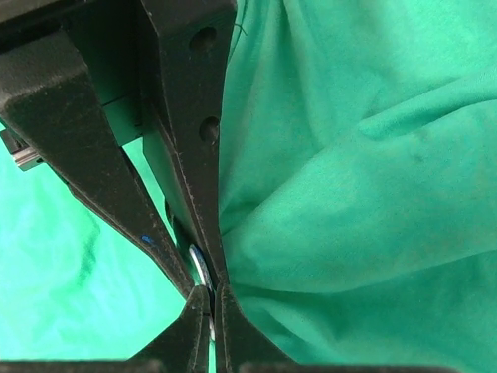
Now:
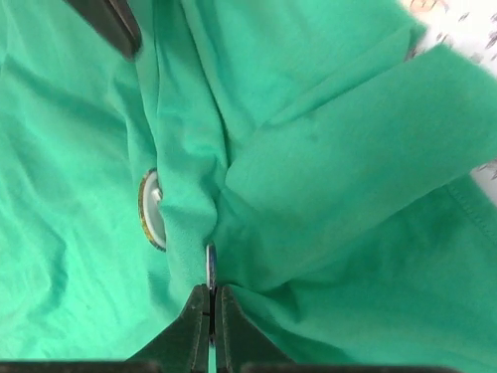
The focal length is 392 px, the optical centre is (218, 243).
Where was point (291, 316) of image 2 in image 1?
[325, 343]
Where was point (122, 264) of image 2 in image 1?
hidden
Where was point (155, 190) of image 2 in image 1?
hidden
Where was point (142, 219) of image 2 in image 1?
hidden
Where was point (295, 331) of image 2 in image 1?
[327, 358]
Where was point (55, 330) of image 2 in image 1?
[74, 311]
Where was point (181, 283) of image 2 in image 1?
hidden
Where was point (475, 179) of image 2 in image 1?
out of view
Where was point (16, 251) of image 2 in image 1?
[50, 227]
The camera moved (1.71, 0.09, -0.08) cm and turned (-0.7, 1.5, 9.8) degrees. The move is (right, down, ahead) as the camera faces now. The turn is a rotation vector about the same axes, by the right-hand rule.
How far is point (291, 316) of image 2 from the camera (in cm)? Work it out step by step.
Same point in image 1: (325, 343)
Lens distortion: small
With the camera's turn undone = (325, 343) rotated by (0.7, -1.5, -9.8) degrees = (329, 319)
Parallax in x = 329 - 291 = 38 px
Pixels from centre = 329 - 218 = 111 px
Depth = (focal length * move right - pixels from centre * move ahead) / parallax = (392 * 1.71 - 111 * (-0.08)) / 38 = (670.32 - (-8.88)) / 38 = 679.2 / 38 = 17.9 cm
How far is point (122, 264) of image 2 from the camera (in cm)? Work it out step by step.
Same point in image 1: hidden, so can't triangulate
Estimated depth ~ 26.0 cm
